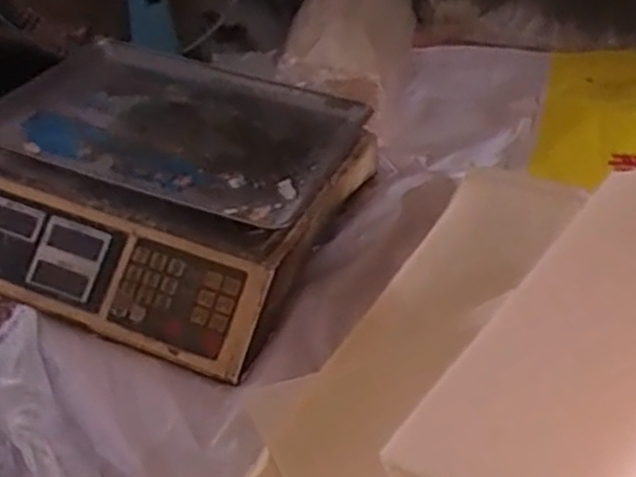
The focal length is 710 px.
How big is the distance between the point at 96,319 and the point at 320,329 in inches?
7.59

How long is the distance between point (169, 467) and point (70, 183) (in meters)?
0.277

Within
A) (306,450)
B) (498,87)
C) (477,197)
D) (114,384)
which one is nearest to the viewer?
(306,450)

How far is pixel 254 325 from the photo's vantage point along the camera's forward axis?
1.948 feet

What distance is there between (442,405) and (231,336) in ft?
0.880

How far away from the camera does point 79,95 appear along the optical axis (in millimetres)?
775

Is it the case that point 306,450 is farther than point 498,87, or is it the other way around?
point 498,87

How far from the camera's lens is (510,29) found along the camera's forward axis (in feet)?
3.552

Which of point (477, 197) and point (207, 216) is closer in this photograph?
point (207, 216)

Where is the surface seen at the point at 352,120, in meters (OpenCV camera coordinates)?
(0.036, -0.122, 0.734)

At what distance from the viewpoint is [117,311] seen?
0.622m

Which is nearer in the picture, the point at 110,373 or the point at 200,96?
the point at 110,373

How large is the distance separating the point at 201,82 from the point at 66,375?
0.356m

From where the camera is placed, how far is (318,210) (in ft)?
2.165

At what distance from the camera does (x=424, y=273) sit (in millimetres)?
619

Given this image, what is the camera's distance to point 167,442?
1.789 ft

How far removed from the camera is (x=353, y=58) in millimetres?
779

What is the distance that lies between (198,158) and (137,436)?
26.3 cm

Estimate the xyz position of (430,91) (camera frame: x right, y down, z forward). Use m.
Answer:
(0.151, -0.197, 0.953)

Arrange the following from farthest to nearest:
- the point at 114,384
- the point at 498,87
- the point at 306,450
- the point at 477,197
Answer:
the point at 498,87, the point at 477,197, the point at 114,384, the point at 306,450

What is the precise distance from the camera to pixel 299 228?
2.065 feet

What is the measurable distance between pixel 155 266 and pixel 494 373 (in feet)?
1.124

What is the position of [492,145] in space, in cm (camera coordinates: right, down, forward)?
(20.0, -10.6, 80.6)
